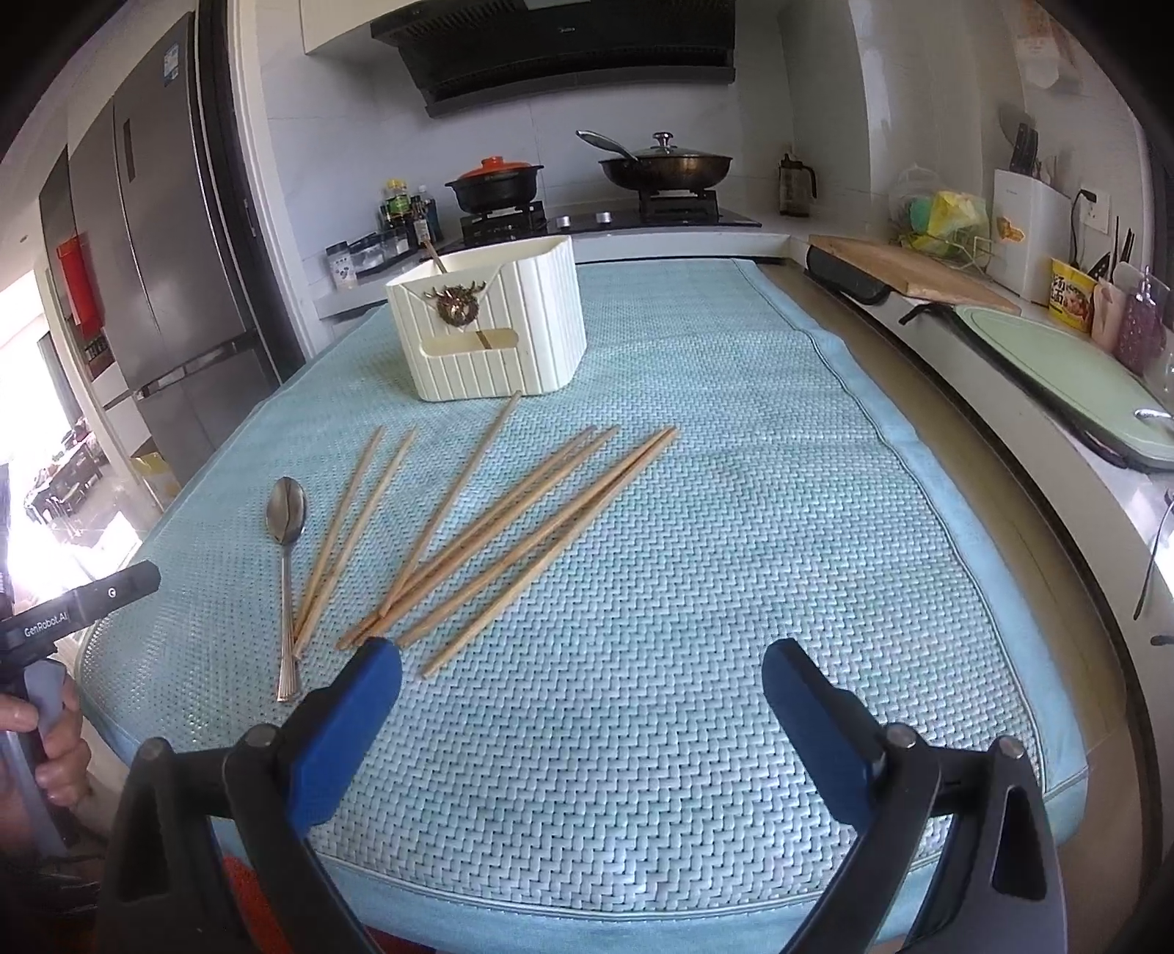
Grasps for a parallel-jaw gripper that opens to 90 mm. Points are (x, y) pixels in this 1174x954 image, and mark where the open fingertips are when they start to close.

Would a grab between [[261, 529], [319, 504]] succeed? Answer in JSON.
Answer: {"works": true}

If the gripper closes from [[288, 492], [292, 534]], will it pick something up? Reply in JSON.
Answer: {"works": false, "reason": "slips"}

